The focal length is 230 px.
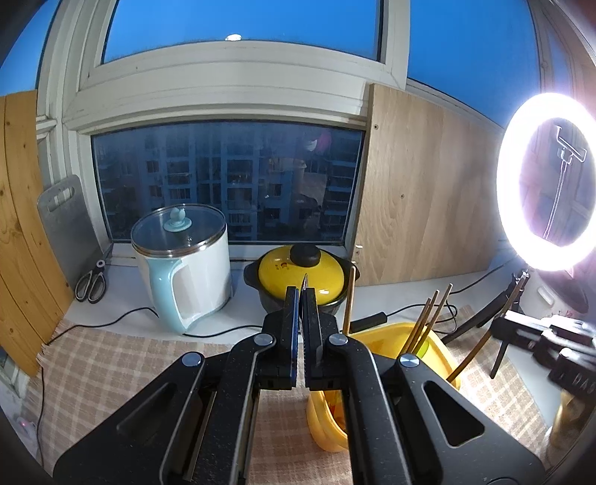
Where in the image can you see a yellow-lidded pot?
[301,272]

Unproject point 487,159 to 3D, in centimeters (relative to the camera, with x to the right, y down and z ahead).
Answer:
(48.2, -19.5, 41.2)

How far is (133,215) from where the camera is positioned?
45.1cm

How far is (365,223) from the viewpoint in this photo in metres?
0.425

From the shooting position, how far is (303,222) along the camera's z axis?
535mm

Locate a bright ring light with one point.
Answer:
[548, 179]

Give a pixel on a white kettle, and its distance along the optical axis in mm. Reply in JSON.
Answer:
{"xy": [186, 269], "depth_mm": 289}

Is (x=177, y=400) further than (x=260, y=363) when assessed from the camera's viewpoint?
No

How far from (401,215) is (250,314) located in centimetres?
34.8

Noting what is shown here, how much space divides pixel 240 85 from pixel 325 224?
1.180 ft

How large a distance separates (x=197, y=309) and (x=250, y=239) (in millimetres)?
237

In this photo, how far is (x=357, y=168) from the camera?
0.486m

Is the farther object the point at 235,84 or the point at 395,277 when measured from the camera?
the point at 395,277

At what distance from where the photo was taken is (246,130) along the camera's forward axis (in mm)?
412

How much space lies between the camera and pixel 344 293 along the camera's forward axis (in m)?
0.360

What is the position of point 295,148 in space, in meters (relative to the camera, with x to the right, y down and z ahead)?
(-0.006, -0.179, 0.448)

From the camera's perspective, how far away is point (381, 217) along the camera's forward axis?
0.426 m

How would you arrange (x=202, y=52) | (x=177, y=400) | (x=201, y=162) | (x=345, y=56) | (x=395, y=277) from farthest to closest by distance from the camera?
1. (x=395, y=277)
2. (x=201, y=162)
3. (x=345, y=56)
4. (x=202, y=52)
5. (x=177, y=400)

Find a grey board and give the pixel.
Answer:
[69, 227]

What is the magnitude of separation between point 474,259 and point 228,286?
0.667 m

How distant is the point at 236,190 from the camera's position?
472mm
